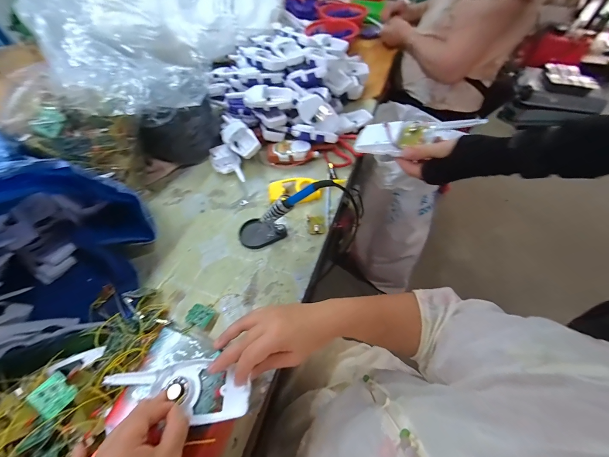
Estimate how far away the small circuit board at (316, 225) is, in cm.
51.9
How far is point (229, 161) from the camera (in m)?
0.58
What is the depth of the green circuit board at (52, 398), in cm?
31.6
